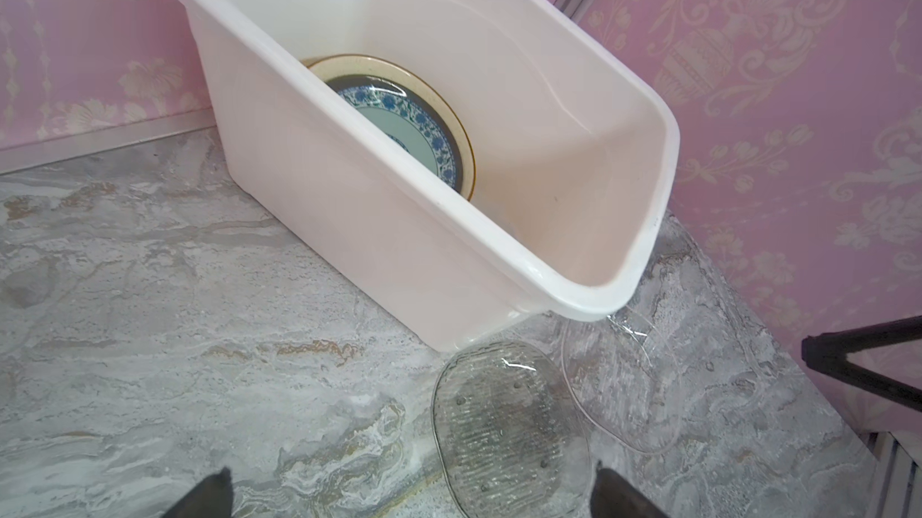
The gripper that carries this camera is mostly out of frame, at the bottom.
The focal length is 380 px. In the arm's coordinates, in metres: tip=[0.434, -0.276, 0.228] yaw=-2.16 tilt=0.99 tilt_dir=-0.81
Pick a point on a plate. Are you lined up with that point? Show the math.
Plate: at (380, 89)
Spot straight below the gripper: (315, 492)
Gap right in the image ≈ 0.017 m
Gap up in the image ≈ 0.322 m
Image right, in the arm's axes = (cos(yaw), sin(yaw)) = (cos(-2.16), sin(-2.16)) = (-0.556, -0.831)
Image up, in the arm's axes = (-sin(yaw), cos(yaw)) = (0.831, -0.556)
Move = gap right · image right + gap up · image up = 0.017 · (-0.556, -0.831) + 0.322 · (0.831, -0.556) = (0.258, -0.193) m
New position = tip + move = (0.434, -0.276) + (0.258, -0.193) = (0.692, -0.469) m
Length of the move = √(0.258² + (-0.193)²) = 0.322 m
Lined up (within 0.02 m)? 0.322 ≥ 0.02, so no
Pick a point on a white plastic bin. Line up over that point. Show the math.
White plastic bin: at (574, 135)
Spot straight below the gripper: (315, 492)
Gap right in the image ≈ 0.185 m
Gap up in the image ≈ 0.265 m
Image right, in the arm's axes = (cos(yaw), sin(yaw)) = (cos(-2.16), sin(-2.16)) = (-0.556, -0.831)
Image up, in the arm's axes = (-sin(yaw), cos(yaw)) = (0.831, -0.556)
Move = gap right · image right + gap up · image up = 0.185 · (-0.556, -0.831) + 0.265 · (0.831, -0.556) = (0.117, -0.301) m
New position = tip + move = (0.434, -0.276) + (0.117, -0.301) = (0.551, -0.577) m
Length of the move = √(0.117² + (-0.301)²) = 0.323 m
Lined up before moving (within 0.02 m)? 0.323 ≥ 0.02, so no
